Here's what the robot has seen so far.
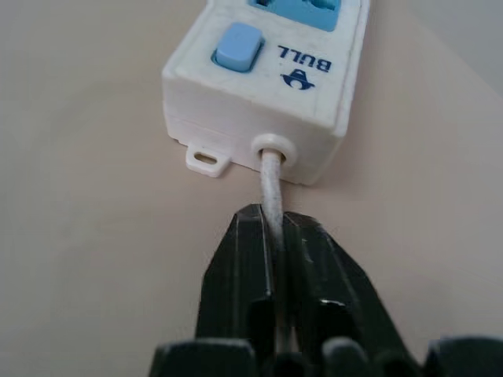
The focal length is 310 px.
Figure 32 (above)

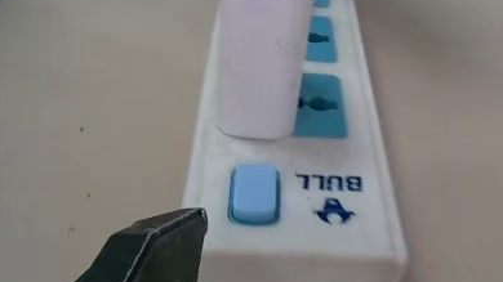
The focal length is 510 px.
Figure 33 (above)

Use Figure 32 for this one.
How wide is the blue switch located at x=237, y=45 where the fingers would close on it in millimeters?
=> 13 mm.
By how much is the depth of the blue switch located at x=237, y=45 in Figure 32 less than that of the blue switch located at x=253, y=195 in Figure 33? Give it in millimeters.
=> 30 mm.
